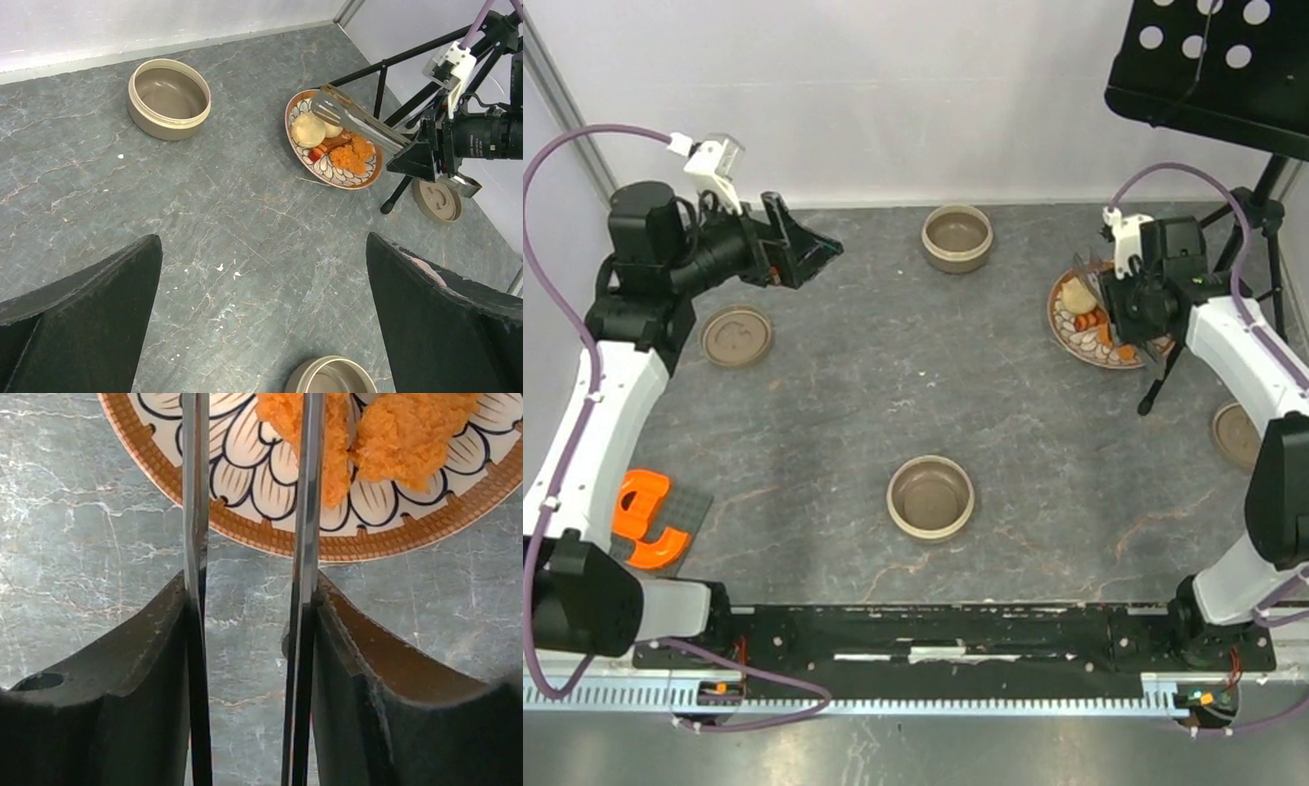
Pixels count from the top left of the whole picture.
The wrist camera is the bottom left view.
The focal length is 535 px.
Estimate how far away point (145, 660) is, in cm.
8.5
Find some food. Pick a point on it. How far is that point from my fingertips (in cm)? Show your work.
Where the fingertips would meet: pixel (250, 579), depth ≈ 15.0 cm
Food: pixel (413, 426), depth ≈ 21.2 cm
Ahead = object depth - fingertip depth = 21.2 - 15.0 = 6.2 cm
Right of the fingertips ≈ 6.4 cm
Down from the fingertips ≈ -5.4 cm
Total distance = √(ahead² + right² + down²) = √(6.2² + 6.4² + (-5.4)²) = 10.4 cm
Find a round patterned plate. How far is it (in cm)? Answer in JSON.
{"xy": [107, 407], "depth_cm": 20.8}
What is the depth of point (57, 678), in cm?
7.6
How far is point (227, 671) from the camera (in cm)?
27.9
